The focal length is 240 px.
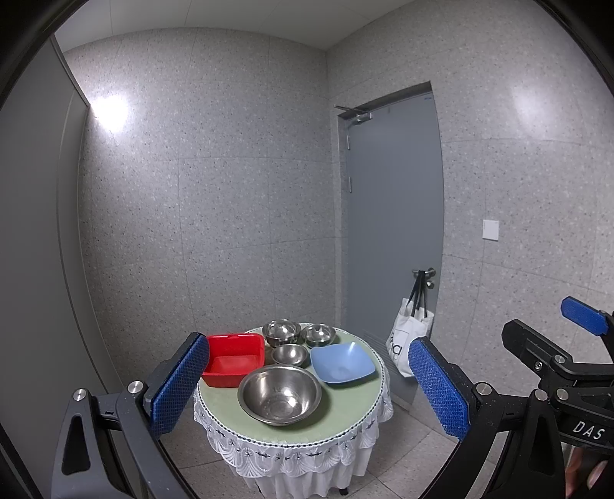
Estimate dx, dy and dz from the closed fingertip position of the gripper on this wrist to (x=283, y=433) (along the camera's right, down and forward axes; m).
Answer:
(-0.056, 0.390, 0.395)

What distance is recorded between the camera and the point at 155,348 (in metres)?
1.366

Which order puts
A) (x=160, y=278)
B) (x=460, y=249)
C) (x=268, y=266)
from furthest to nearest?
1. (x=268, y=266)
2. (x=160, y=278)
3. (x=460, y=249)

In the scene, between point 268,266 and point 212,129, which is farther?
point 268,266

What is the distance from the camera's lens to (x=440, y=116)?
948mm

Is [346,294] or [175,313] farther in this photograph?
[346,294]

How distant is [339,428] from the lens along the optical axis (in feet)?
1.767

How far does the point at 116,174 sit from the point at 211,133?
2.165ft

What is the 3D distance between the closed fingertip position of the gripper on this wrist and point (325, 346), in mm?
786

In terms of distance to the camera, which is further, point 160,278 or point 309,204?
point 309,204

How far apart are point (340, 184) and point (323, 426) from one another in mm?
1705

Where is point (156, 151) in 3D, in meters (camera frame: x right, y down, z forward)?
(-0.902, -0.715, 1.144)

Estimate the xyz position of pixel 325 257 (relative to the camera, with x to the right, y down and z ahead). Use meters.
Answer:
(0.164, -0.102, 2.012)

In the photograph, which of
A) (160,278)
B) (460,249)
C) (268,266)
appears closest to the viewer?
(460,249)

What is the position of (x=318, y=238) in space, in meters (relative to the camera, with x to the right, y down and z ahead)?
(0.106, -0.249, 1.934)

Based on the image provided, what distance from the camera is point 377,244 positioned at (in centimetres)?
166.1

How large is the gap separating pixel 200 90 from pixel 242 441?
1.834 metres

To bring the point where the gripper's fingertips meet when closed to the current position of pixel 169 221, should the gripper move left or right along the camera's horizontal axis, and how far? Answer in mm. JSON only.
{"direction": "left", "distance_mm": 832}

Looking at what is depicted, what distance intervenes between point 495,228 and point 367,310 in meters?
1.176

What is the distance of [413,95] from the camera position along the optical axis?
109.3 cm

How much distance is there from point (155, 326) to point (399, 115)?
2077 mm

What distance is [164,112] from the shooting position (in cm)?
108.8

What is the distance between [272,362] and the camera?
32.34 inches

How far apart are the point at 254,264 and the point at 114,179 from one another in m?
1.122

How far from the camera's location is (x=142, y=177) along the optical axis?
3.733ft

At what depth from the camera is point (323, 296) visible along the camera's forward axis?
2073 millimetres

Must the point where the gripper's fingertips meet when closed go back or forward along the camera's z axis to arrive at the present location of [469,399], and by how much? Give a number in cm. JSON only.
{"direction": "back", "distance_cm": 6.4}
